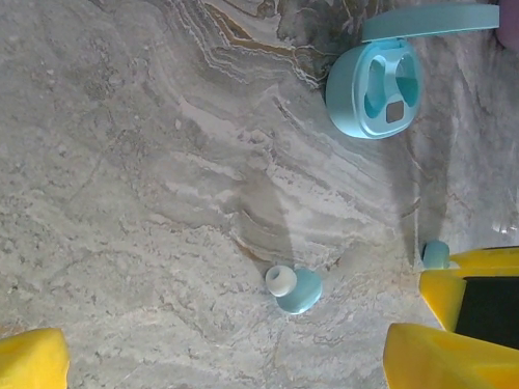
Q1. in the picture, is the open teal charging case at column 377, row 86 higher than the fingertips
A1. yes

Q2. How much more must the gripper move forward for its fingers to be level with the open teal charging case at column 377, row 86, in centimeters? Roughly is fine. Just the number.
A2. 11

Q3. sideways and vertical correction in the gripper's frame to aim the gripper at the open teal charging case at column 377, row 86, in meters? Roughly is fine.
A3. right by 0.06, then up by 0.04

